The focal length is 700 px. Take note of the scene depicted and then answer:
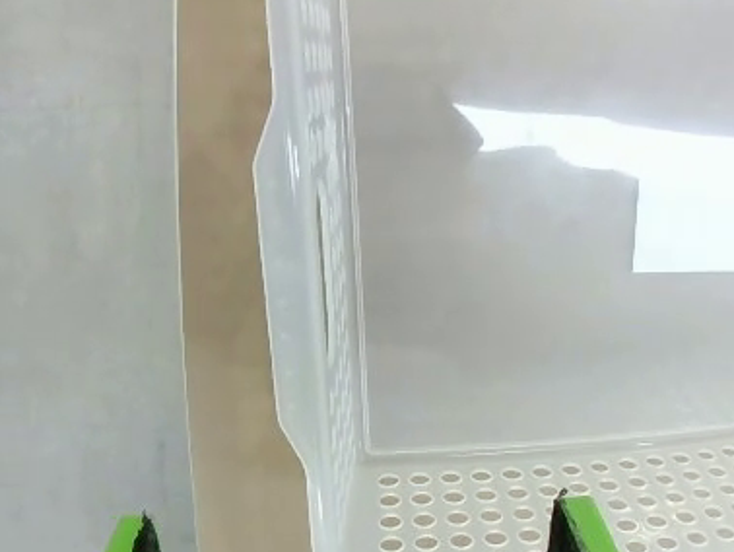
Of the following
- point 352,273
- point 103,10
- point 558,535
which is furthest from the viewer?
point 103,10

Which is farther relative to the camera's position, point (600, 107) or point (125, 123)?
point (125, 123)

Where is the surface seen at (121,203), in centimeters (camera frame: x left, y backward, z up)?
(38.9, -107.0, 11.9)

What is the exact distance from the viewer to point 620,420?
0.880ft

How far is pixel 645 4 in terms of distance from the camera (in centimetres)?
22.2

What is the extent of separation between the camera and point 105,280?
1.105 metres

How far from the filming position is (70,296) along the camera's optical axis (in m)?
1.114

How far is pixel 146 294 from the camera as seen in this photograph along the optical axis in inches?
43.66

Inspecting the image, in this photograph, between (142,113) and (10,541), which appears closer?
(142,113)

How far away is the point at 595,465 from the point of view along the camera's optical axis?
0.858ft

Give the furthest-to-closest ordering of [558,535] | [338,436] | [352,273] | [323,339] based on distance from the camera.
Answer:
[352,273] > [338,436] > [323,339] > [558,535]

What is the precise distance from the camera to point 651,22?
0.224 meters

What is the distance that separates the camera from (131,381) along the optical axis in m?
1.154

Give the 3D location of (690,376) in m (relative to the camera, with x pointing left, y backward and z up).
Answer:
(-0.131, -0.263, -0.039)

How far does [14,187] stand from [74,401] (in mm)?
393

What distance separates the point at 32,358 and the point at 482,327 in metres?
1.104

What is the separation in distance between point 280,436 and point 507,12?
0.179m

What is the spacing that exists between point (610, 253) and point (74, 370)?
1.099 metres

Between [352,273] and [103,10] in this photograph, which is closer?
[352,273]

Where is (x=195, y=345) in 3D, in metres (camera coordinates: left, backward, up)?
(0.065, -0.260, -0.026)

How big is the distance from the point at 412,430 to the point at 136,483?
3.573 feet

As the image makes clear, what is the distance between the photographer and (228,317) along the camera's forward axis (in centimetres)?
25.6

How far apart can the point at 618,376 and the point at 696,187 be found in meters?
0.079
